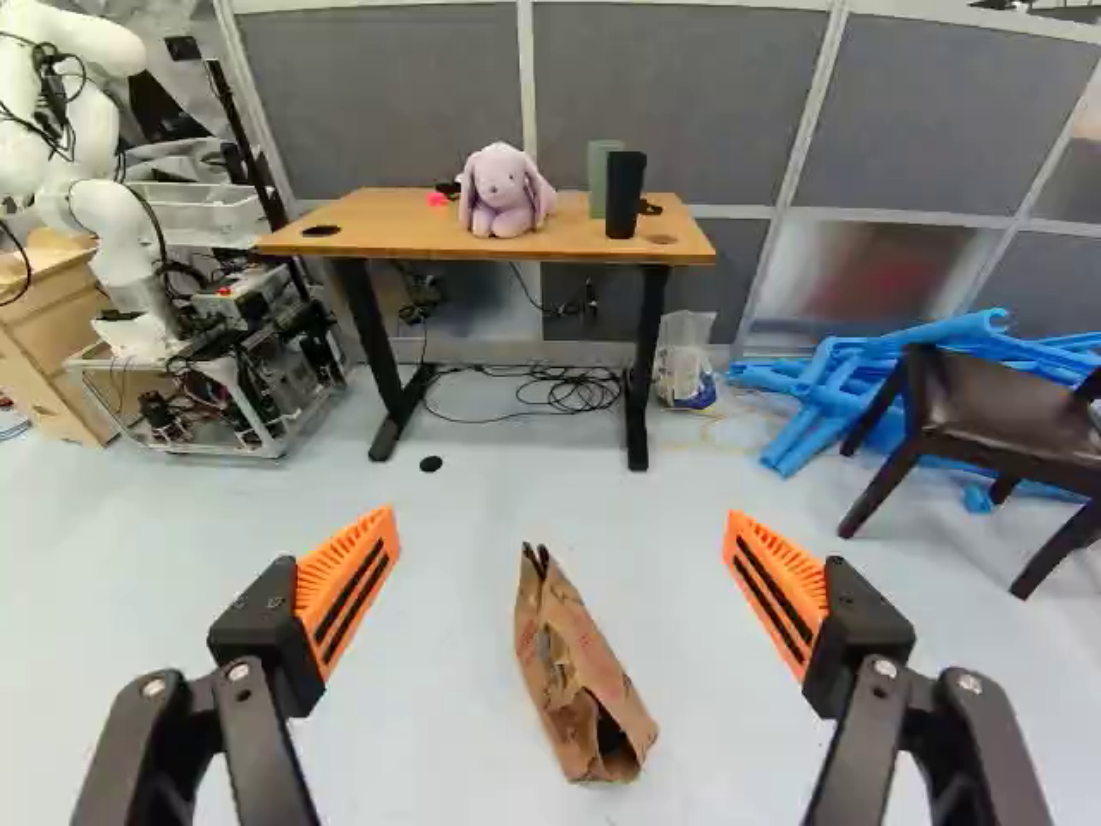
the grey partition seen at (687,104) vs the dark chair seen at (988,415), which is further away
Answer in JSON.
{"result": "grey partition"}

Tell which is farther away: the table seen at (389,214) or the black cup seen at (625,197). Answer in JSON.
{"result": "table"}

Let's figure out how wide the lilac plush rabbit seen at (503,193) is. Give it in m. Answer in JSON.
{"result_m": 0.209}

